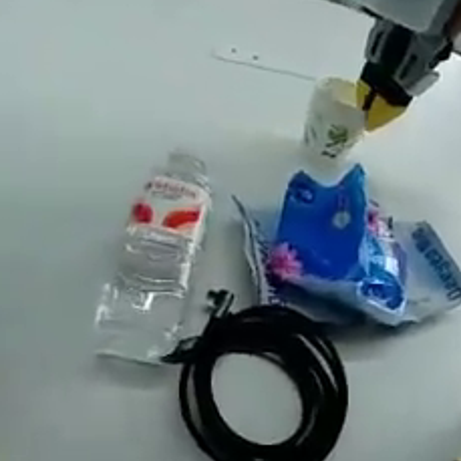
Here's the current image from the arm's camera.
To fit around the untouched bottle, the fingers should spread 1.8in.
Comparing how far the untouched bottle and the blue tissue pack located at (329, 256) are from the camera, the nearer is the untouched bottle.
